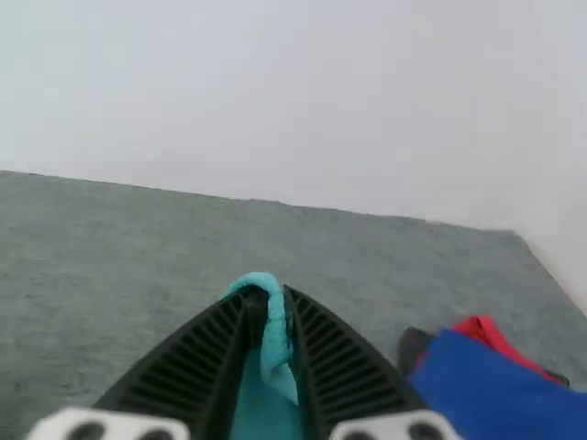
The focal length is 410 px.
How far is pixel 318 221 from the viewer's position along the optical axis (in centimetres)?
54.7

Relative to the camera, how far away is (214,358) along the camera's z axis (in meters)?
0.096

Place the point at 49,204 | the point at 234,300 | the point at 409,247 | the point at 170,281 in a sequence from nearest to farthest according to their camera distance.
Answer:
the point at 234,300 < the point at 170,281 < the point at 49,204 < the point at 409,247

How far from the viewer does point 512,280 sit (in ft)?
1.737

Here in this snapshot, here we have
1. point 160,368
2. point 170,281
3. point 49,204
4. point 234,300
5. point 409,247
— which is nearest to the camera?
point 160,368

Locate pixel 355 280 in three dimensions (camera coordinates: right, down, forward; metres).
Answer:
(0.060, 0.069, 0.470)

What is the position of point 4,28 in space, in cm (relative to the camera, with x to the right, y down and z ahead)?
(-30.5, -19.6, 41.8)

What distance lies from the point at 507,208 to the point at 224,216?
0.430 meters

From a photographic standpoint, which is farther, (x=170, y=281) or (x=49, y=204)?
(x=49, y=204)

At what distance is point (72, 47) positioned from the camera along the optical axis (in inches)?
17.22

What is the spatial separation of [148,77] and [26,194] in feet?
0.635

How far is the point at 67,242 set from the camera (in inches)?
16.83

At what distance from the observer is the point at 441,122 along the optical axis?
536 millimetres

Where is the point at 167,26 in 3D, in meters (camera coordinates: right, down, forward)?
(-0.142, -0.205, 0.437)

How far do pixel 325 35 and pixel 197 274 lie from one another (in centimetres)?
29.6

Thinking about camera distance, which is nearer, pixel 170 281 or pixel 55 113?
pixel 170 281

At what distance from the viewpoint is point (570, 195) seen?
59.4 centimetres

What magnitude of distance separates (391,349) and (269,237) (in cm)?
19.0

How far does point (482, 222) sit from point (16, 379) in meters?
0.607

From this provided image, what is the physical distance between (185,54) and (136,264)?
23.4cm

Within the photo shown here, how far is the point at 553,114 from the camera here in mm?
548

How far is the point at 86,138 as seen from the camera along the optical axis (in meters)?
0.500

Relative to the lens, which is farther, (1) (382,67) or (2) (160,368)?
(1) (382,67)
